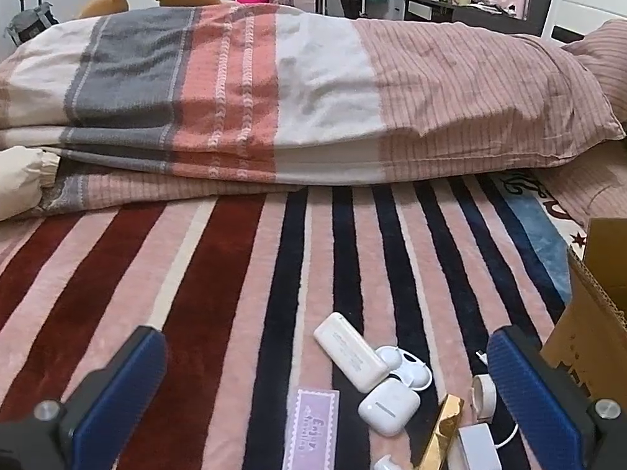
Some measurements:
What distance separates the gold tube located at (441, 428) from the striped blanket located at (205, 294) (m)?
Answer: ~0.282 m
Compare the depth of the folded duvet and the white adapter. Which is farther?
Answer: The folded duvet
width of the white power bank (m)?
Answer: ~0.035 m
At what distance from the camera does the gold tube appear (m)?
Answer: ~0.276 m
Checking: how far is the white power bank from my camera right now (m)?
Answer: ~0.337 m
